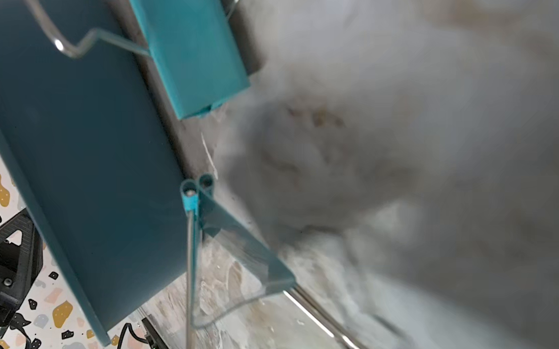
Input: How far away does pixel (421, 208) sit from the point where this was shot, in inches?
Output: 2.9 in.
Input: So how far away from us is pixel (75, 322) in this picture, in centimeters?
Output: 69.4 cm.
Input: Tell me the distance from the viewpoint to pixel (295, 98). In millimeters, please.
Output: 87 mm.
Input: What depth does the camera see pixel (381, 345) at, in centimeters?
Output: 9.8 cm.
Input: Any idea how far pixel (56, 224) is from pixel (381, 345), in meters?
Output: 0.107 m.
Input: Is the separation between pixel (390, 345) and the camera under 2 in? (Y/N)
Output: N.
